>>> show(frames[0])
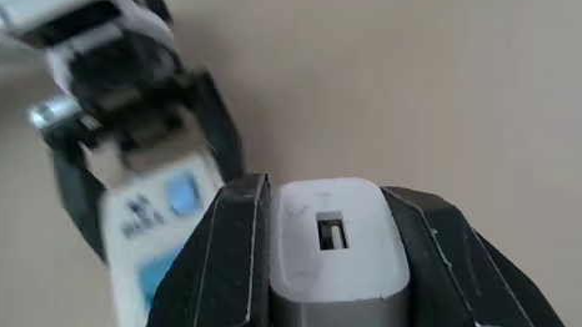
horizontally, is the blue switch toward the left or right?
left
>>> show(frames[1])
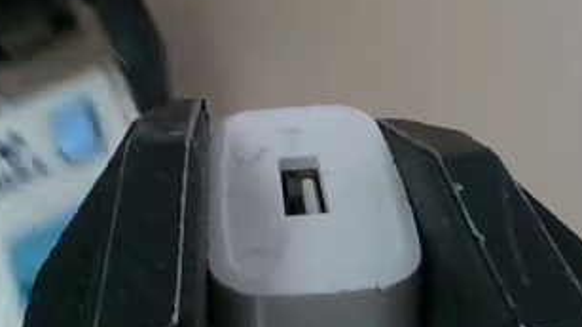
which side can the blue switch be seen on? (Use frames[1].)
left
